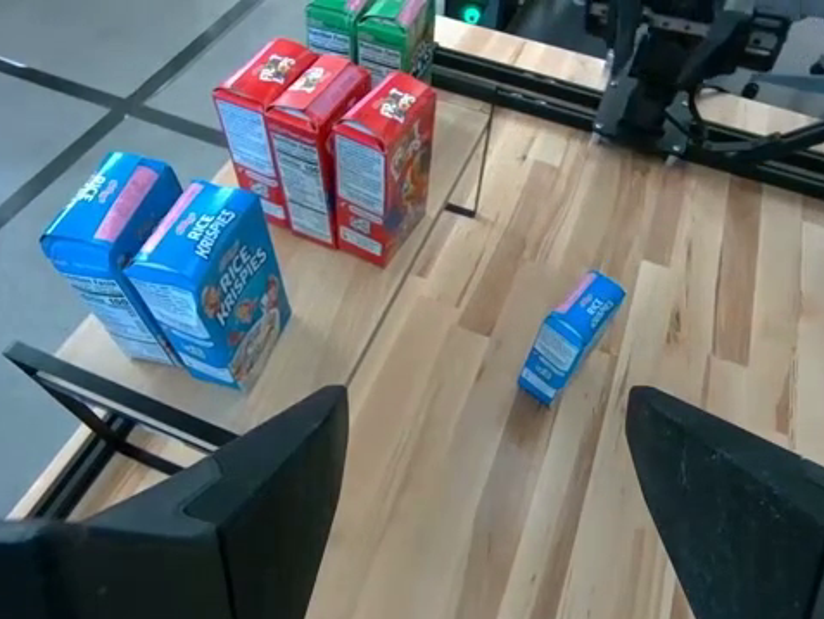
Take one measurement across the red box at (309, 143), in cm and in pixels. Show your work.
True size ≈ 13.0 cm
Edges: (292, 227), (327, 56)
Size in the image = √((327 − 292)² + (227 − 56)²) = 175 px
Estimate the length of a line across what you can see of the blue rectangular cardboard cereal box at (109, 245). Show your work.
True size ≈ 10.7 cm
Edges: (108, 329), (111, 155)
Size in the image = √((111 − 108)² + (329 − 155)²) = 174 px
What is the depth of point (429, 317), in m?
0.602
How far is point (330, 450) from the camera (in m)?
0.093
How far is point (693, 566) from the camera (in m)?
0.083
